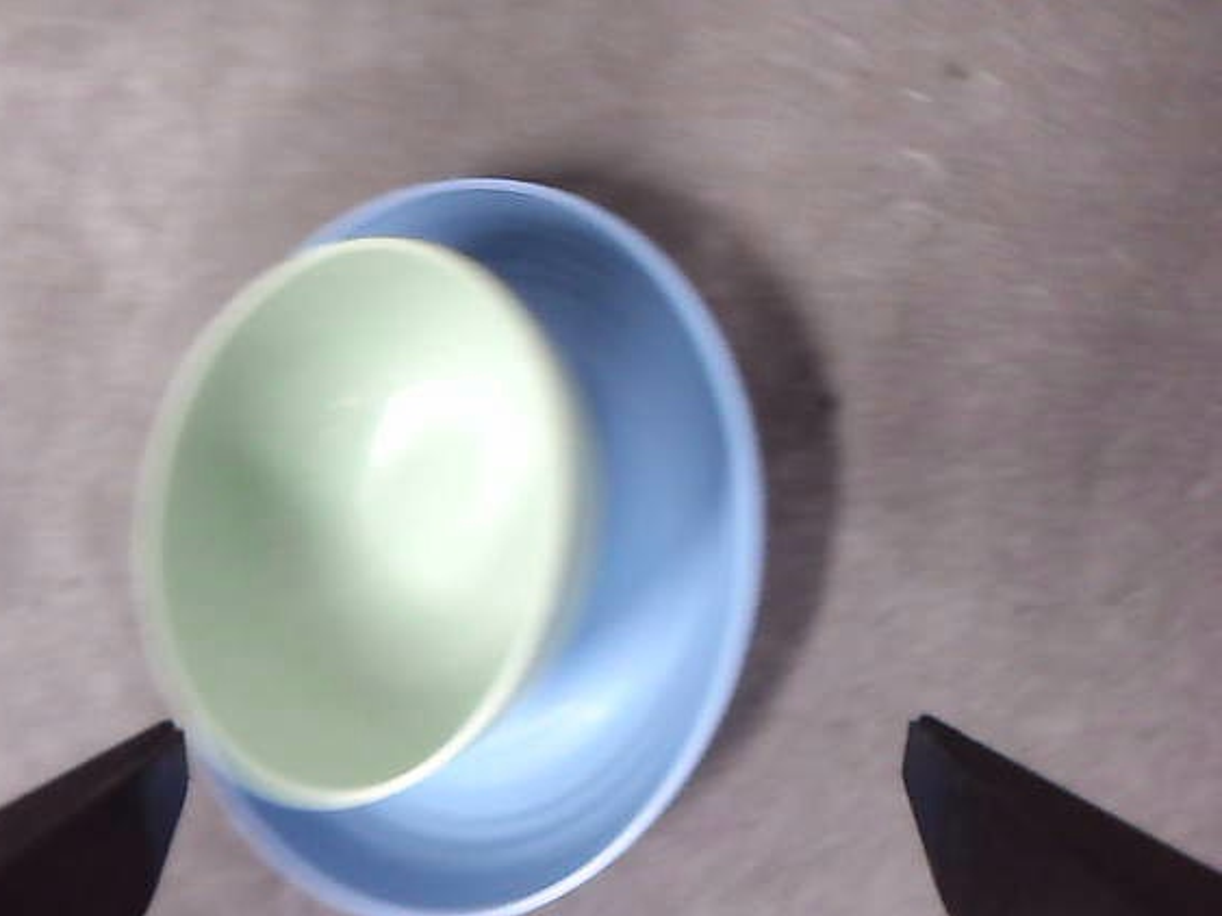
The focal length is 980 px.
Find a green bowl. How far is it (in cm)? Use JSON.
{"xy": [361, 509], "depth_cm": 30.2}
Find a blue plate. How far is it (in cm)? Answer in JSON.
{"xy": [558, 789], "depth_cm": 26.4}
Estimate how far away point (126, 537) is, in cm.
37.3
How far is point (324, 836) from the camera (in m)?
0.29
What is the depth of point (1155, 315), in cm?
20.6
